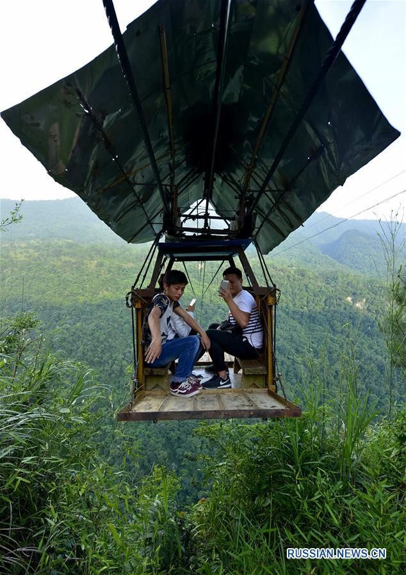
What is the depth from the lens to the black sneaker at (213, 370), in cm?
415.4
